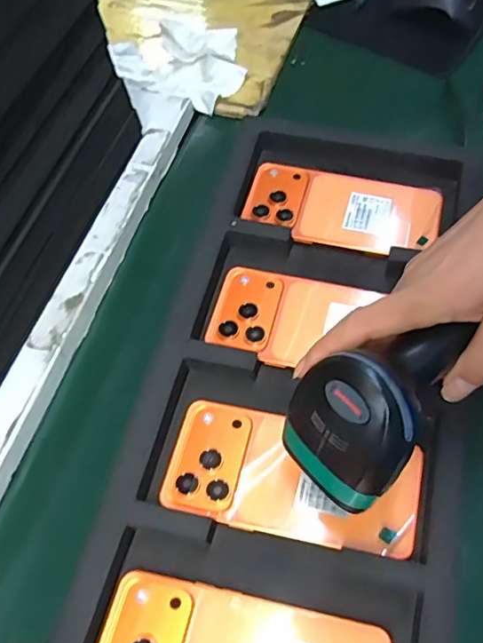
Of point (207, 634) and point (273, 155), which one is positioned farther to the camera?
point (273, 155)

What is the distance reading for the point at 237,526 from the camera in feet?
1.053

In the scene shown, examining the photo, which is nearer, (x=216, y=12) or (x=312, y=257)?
(x=312, y=257)

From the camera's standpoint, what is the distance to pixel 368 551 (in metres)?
0.302

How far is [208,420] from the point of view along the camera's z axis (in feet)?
1.170

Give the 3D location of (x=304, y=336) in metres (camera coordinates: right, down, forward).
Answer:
(0.048, 0.012, 0.388)

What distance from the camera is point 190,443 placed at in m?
0.348

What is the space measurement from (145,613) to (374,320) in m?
0.213

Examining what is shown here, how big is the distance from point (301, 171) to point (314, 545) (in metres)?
0.312

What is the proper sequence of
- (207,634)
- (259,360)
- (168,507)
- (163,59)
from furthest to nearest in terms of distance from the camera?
(163,59)
(259,360)
(168,507)
(207,634)

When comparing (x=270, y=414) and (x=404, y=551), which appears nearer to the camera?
(x=404, y=551)

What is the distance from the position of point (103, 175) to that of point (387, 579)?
447 millimetres

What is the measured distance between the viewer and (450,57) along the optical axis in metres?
0.655

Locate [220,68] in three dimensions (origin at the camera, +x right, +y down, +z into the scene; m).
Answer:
(-0.019, -0.272, 0.596)

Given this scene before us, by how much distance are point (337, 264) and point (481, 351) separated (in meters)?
0.185

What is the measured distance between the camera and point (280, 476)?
32.8 centimetres

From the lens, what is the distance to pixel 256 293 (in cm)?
40.6

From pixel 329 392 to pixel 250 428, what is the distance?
0.372 ft

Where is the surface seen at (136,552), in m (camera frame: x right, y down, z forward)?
(-0.064, 0.144, 0.324)

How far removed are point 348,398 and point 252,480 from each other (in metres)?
0.118

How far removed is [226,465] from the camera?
13.32 inches

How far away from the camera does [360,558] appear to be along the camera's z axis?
0.990 feet

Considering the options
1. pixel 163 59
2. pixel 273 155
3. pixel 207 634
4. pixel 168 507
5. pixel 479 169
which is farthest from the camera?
pixel 163 59
